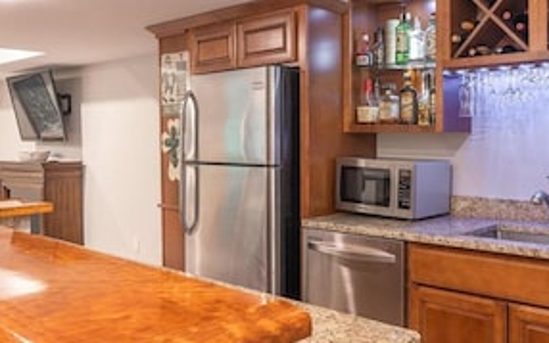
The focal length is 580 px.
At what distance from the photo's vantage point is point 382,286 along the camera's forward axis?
255 cm

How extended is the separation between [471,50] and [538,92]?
1.34 feet

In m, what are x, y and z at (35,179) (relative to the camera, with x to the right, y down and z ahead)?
(-2.24, 0.07, 5.92)

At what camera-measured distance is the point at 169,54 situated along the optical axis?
13.4ft

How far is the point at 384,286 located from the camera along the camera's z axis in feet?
8.35

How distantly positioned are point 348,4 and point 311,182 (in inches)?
39.7

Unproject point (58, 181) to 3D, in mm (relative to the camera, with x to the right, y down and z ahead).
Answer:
(-2029, 88, 5902)

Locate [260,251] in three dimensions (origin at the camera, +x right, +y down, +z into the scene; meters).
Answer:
(-0.06, 0.42, 3.07)

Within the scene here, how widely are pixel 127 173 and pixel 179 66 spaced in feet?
5.66

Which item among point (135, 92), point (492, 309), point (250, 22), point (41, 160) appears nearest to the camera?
point (492, 309)

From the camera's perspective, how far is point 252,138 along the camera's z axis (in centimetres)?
308

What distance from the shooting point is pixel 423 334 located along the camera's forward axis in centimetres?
242

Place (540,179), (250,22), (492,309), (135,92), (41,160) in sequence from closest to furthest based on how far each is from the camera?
(492,309) → (540,179) → (250,22) → (135,92) → (41,160)

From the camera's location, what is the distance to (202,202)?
135 inches

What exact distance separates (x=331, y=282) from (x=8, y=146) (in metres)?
6.28

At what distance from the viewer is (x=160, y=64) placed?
13.6 ft

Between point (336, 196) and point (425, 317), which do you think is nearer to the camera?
point (425, 317)

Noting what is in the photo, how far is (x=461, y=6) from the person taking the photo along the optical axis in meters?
2.69

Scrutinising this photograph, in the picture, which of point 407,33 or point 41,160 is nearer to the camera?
point 407,33

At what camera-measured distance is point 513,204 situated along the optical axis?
2769 millimetres

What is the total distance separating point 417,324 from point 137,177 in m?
3.47

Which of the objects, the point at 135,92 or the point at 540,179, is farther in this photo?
the point at 135,92

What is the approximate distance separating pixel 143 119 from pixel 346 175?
2651 mm
